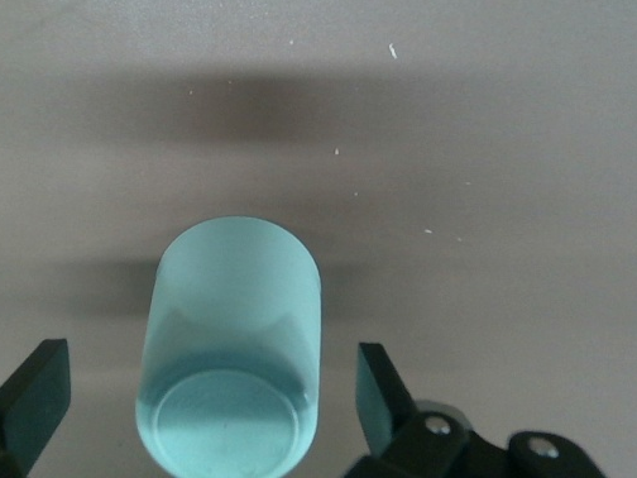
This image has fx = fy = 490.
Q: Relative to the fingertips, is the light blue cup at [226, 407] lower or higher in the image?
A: lower
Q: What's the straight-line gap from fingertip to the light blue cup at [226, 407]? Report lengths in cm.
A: 2.4 centimeters
